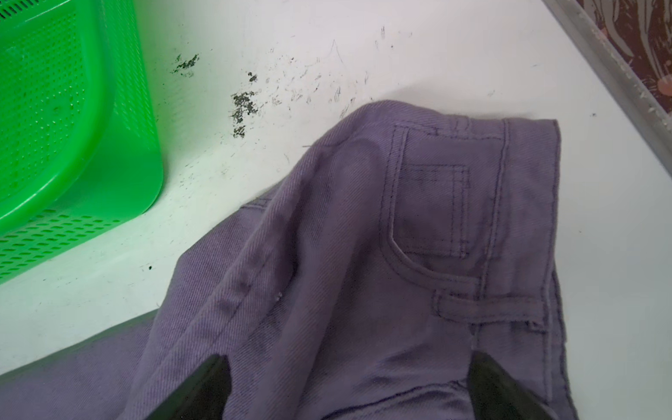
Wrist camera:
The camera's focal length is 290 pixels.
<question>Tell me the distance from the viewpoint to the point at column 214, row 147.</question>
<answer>About 26.4 centimeters</answer>
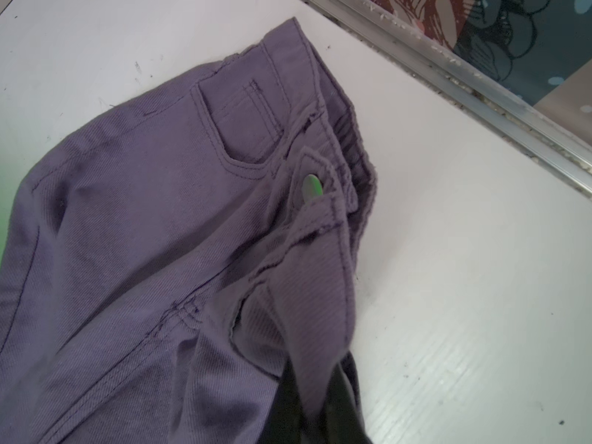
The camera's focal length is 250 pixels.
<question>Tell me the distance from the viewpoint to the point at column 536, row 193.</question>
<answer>About 16.1 centimeters</answer>
